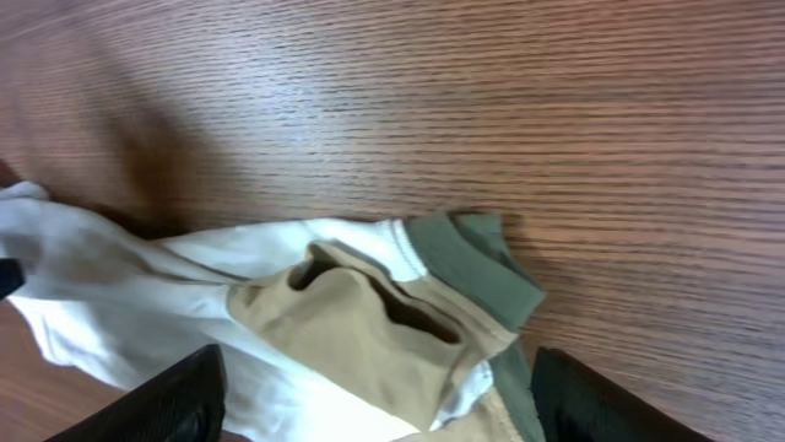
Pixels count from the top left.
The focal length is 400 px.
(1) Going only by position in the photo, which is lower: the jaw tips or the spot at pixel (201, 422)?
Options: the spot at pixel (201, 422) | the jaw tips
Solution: the spot at pixel (201, 422)
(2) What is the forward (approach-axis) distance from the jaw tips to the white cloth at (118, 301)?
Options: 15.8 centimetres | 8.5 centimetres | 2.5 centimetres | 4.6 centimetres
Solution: 8.5 centimetres
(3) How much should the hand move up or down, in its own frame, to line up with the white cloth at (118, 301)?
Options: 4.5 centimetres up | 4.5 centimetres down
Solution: 4.5 centimetres down
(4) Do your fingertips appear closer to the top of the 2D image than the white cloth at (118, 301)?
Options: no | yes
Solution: no
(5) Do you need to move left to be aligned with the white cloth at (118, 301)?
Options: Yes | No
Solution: Yes
